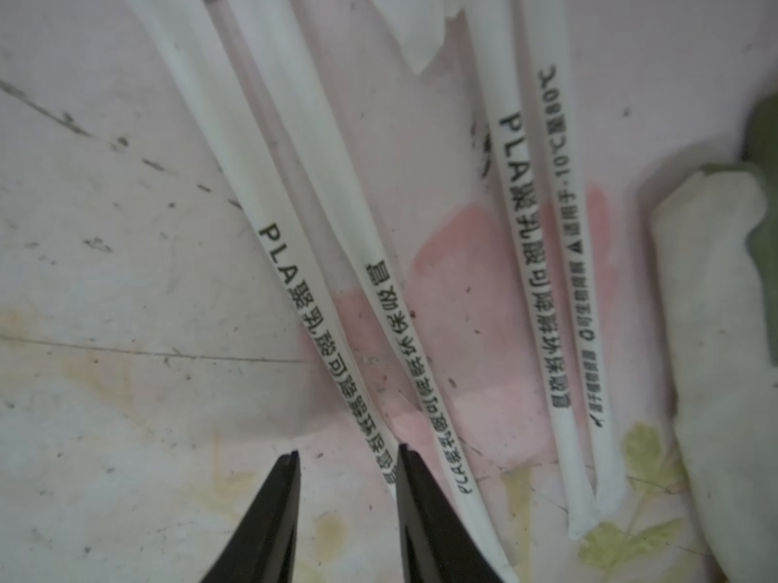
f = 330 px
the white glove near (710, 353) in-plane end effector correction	right by 12 centimeters and up by 2 centimeters
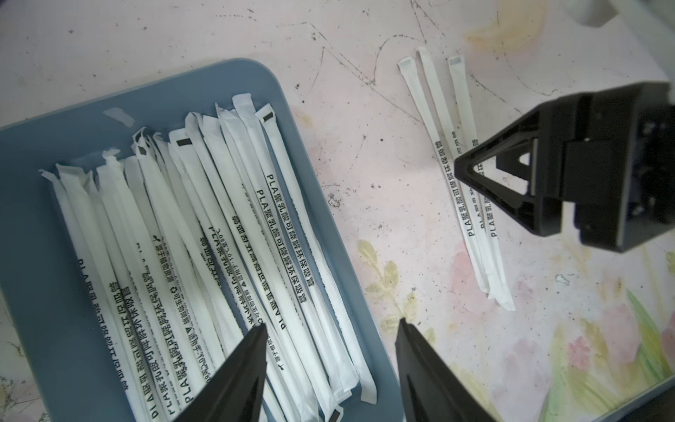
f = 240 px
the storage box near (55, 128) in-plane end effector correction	left by 17 centimeters and up by 6 centimeters
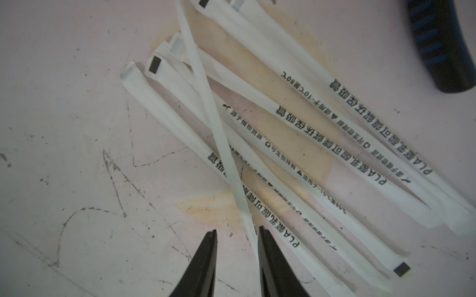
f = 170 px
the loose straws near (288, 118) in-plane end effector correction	right by 4 centimeters and up by 5 centimeters
